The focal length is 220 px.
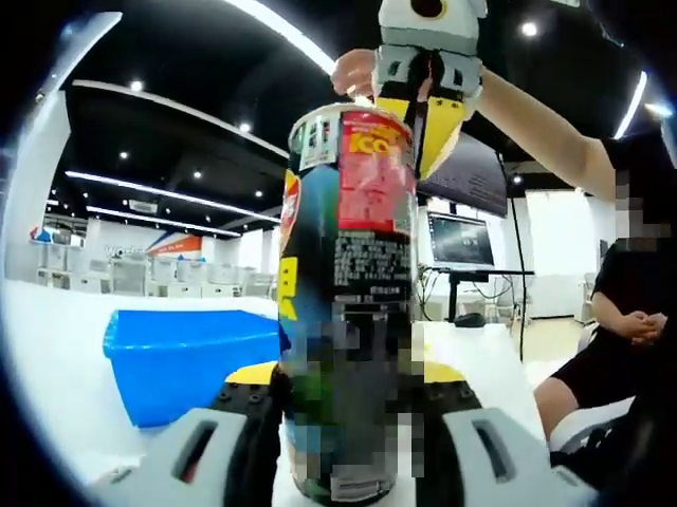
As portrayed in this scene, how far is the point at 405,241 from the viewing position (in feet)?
0.287

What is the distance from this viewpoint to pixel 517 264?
337.4cm

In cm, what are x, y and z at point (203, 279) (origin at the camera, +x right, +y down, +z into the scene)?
(-156.9, 24.5, 208.8)

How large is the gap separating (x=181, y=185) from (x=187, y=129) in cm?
193.2

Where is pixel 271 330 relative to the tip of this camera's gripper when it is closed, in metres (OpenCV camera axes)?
(-0.103, 0.053, 0.168)

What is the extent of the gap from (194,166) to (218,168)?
50.3cm

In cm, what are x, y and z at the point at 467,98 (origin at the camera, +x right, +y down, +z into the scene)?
(7.4, -9.7, 9.5)

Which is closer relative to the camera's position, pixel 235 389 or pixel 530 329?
pixel 235 389

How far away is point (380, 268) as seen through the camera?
81 millimetres

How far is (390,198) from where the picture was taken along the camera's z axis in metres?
0.085

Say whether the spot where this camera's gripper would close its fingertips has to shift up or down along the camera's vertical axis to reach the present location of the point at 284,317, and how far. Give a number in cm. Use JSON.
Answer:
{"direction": "up", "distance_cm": 2.6}

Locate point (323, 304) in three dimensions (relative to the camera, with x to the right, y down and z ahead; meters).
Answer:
(-0.008, 0.017, 0.078)

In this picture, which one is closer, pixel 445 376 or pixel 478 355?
pixel 445 376

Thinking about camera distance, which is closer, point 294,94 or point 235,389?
point 235,389

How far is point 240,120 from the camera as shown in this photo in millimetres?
2356

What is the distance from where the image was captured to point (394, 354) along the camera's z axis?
7.7cm

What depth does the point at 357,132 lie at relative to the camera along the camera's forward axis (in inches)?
3.30

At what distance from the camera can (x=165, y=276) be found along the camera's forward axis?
5.564 feet

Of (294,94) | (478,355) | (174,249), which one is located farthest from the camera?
(174,249)

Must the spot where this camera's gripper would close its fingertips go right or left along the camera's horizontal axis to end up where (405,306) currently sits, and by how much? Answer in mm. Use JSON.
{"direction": "right", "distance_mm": 26}

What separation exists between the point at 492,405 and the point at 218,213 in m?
6.530

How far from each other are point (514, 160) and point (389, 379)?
4.321 metres

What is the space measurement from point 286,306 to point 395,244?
0.050 m

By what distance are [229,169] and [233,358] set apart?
427.3 centimetres

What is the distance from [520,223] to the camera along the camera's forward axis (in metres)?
3.411

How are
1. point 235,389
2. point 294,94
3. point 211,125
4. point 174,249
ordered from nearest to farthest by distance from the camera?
point 235,389
point 294,94
point 211,125
point 174,249

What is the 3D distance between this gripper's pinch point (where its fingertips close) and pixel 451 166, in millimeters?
893
